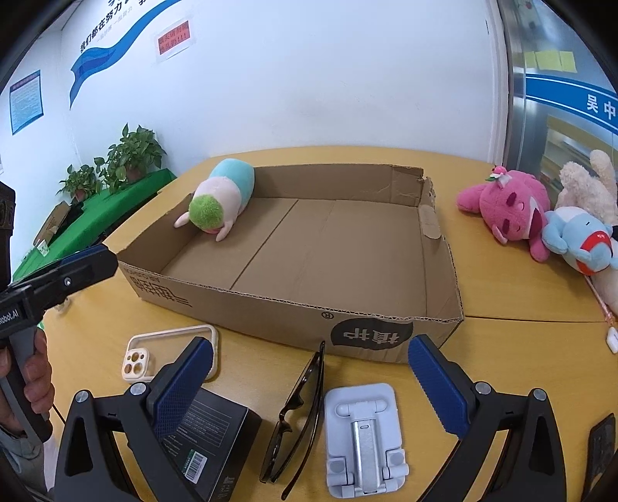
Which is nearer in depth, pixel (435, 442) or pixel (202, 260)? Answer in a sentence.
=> Looking at pixel (435, 442) and pixel (202, 260), what sits nearer the lens is pixel (435, 442).
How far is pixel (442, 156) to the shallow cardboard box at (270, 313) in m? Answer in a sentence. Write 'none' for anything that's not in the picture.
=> Going straight from pixel (442, 156) to the shallow cardboard box at (270, 313) covers 0.88 m.
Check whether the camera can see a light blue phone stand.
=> yes
